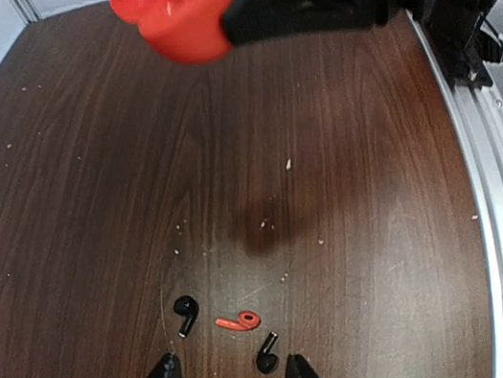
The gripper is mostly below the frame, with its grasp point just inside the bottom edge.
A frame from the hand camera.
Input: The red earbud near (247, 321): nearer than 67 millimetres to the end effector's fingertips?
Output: No
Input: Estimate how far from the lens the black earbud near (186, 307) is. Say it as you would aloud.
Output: Two hundred thirty-five millimetres
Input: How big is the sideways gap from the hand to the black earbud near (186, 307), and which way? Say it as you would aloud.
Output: Thirty-five millimetres to the left
